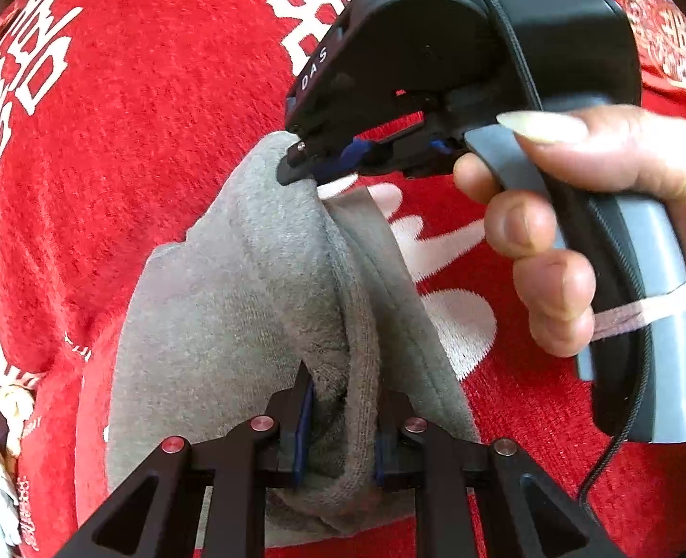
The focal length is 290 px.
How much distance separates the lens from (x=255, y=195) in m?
0.165

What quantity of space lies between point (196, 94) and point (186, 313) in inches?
8.11

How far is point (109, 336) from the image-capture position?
306mm

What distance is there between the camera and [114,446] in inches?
4.45

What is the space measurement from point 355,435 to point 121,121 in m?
0.330

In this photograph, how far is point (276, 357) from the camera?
5.02 inches

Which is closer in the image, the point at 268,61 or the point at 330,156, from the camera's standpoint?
the point at 330,156

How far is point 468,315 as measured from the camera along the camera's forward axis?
14.9cm

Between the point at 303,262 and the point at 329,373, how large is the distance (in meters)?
0.055

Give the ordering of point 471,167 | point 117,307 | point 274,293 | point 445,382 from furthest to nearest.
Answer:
point 117,307, point 274,293, point 445,382, point 471,167

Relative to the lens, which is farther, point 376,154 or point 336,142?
point 376,154

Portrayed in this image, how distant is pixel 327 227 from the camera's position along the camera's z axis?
0.493 ft

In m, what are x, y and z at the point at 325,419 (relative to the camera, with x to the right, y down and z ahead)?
(-0.006, 0.049, 0.095)

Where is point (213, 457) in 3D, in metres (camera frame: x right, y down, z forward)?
(-0.036, 0.049, 0.064)

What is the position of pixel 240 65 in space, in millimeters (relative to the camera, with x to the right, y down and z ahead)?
(-95, -201, 209)

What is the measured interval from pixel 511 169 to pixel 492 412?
10.6cm

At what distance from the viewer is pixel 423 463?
6.3 cm

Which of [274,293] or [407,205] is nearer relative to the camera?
[274,293]

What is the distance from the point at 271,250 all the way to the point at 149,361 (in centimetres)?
10.5

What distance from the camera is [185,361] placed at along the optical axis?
5.49 inches

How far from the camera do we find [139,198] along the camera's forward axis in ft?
0.784

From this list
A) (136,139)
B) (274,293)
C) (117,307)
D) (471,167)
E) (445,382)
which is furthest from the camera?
(117,307)

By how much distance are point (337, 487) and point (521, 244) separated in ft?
0.295
